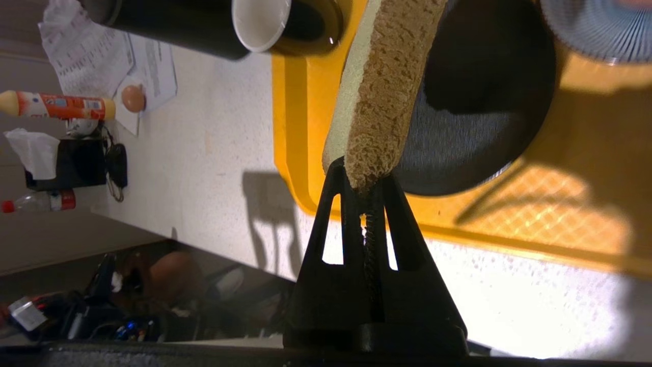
Please estimate how far the surface at (566, 232) lies from the surface at (186, 87). Measure in centimeters. Format: JSON
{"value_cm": 63.5}
Please estimate how far the surface at (101, 234) lies from the surface at (574, 345). Measure in centimeters. Format: JSON
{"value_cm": 230.6}
Please estimate how far the surface at (97, 283) lies from the surface at (474, 151). Measure in centimeters. Format: JSON
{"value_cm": 63.6}
Estimate how far from the lens the surface at (101, 234) is. Measure in centimeters. Format: JSON
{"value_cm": 195.7}
Is the surface at (97, 283) nearer to the point the photo was taken from than the surface at (566, 232)? Format: JSON
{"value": false}
Depth check: is the surface at (186, 87) in front of the surface at (574, 345) from the camera's point of view? Format: JSON
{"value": false}
Guess how far the surface at (474, 151) is from the lens. Measure in centimeters. Format: JSON
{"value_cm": 29.6}
